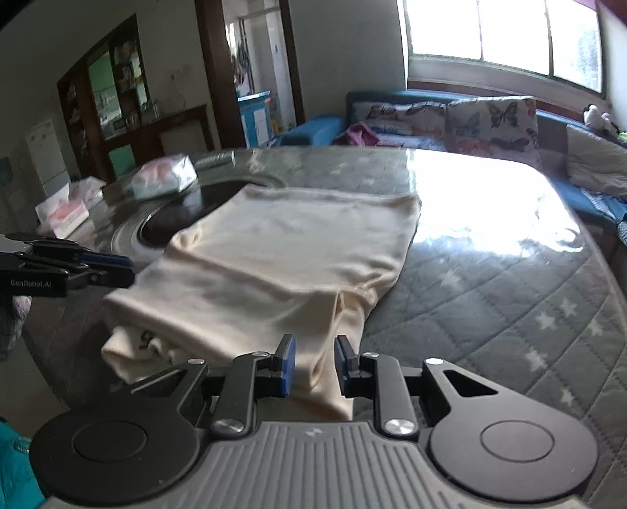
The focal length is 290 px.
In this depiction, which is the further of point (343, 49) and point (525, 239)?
point (343, 49)

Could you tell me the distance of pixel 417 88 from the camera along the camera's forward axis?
72.31 inches

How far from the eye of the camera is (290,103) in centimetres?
405.2

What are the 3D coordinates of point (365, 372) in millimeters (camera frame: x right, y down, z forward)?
(18, 35, 95)

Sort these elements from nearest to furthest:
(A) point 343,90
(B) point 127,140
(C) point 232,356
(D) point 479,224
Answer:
(C) point 232,356 < (D) point 479,224 < (A) point 343,90 < (B) point 127,140

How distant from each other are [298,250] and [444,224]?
18.3cm

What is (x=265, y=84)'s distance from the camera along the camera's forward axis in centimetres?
372.4

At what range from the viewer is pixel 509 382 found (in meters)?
0.162

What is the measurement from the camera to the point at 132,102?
8.386ft

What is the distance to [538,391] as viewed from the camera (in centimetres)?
15.0

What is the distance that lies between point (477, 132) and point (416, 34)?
4.469 feet

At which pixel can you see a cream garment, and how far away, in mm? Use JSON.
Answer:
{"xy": [282, 266], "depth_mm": 291}

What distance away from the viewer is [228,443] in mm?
51

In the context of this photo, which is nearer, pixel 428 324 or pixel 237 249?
pixel 428 324

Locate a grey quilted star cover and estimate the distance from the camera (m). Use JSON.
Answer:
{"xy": [490, 298], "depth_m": 0.229}

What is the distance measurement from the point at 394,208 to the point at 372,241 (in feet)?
0.271

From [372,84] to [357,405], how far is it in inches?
84.27

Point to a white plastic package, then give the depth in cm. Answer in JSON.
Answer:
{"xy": [165, 176], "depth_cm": 52.0}

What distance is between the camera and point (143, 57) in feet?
6.549

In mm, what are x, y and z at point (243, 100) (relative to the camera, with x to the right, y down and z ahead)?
(-738, -1814, 2667)
